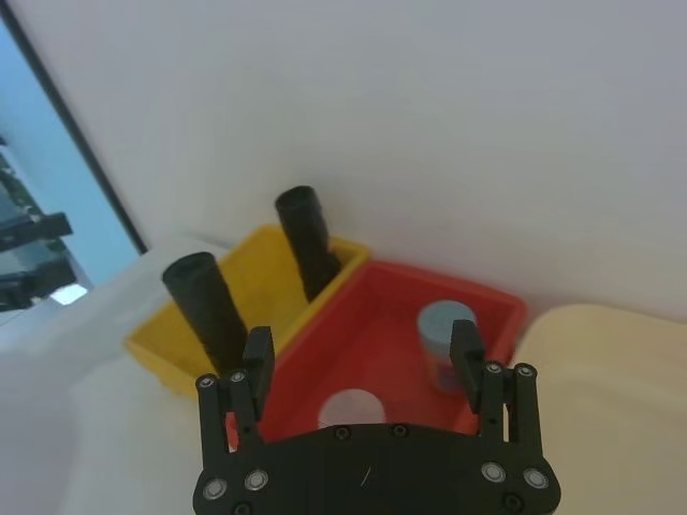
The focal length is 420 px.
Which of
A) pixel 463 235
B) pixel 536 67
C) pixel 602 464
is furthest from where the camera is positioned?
pixel 463 235

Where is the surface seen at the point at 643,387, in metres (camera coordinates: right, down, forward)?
(0.257, 0.113, 0.361)

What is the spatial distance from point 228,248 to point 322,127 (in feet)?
1.082

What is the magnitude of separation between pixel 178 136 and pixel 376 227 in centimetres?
31.8

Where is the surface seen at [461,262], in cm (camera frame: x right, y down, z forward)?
(12.0, 0.5, 43.9)

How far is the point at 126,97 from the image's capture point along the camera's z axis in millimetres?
601

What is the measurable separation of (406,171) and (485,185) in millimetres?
78

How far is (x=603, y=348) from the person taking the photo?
14.42 inches

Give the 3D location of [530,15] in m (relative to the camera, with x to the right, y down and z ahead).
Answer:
(0.121, -0.158, 0.273)

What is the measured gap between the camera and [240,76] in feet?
1.494

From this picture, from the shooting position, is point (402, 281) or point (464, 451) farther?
point (402, 281)

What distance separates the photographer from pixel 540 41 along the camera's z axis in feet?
0.917

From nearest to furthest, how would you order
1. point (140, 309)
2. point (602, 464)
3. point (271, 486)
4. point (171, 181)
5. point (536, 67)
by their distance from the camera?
point (271, 486) → point (536, 67) → point (602, 464) → point (140, 309) → point (171, 181)

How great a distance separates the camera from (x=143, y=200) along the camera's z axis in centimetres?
77.3

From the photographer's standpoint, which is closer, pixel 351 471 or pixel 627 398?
pixel 351 471

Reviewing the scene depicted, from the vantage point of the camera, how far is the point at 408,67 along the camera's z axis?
0.346m

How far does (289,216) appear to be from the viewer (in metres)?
0.430

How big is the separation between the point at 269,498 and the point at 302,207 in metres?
0.345

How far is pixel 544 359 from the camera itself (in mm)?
380

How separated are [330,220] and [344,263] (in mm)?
57

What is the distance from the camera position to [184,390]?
386mm

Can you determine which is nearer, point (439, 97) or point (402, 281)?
point (439, 97)

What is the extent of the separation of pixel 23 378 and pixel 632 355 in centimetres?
67.9
